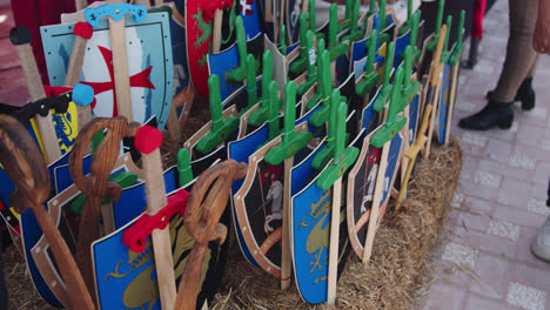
From the camera's viewpoint, is the painted toy shield at <314, 231> closer in than the black ankle boot at <490, 116>?
(A) No
(B) Yes
B
Is the surface at <202, 7> further away from the camera than the surface at <66, 130>?
(A) Yes
(B) No
A
Where along the depth axis is the surface at <496, 108>, counting from the camera?
(A) 193 centimetres
(B) 315 centimetres
(C) 118 centimetres
B
Judging from the image, how far is the surface at <27, 179> from the black ankle boot at <490, 116>?
(A) 490 centimetres
(B) 231 centimetres
B
Depth to the surface at <27, 179>, please.
(A) 279 centimetres
(B) 129 centimetres
(C) 60 centimetres
B
How much distance lies between the surface at <496, 108> and the painted toy shield at <314, 231>, point to point?
(A) 166 centimetres
(B) 82 centimetres
(C) 41 centimetres
A
